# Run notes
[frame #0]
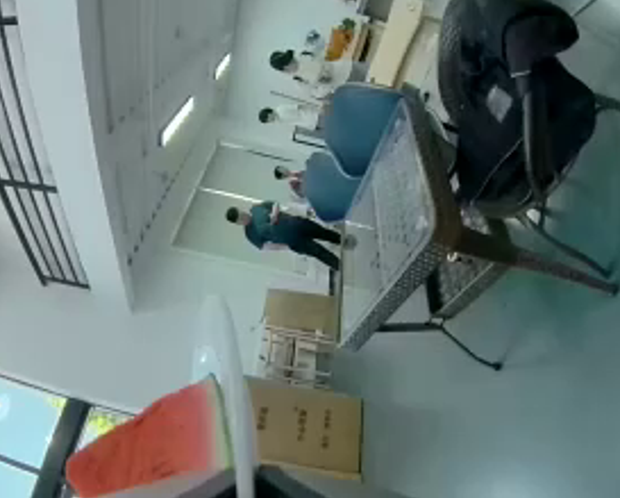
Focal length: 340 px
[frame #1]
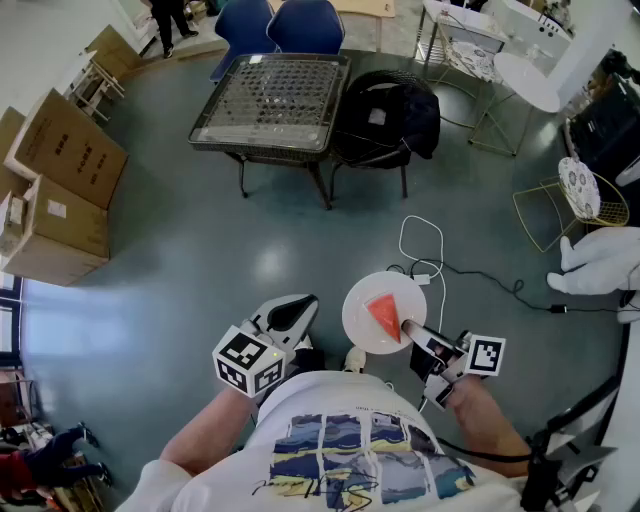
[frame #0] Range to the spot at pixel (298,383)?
~3.35 meters
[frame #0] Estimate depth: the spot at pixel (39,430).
~2.79 meters
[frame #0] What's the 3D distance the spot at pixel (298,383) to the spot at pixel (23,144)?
~3.56 meters
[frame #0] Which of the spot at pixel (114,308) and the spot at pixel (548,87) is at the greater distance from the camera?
the spot at pixel (114,308)
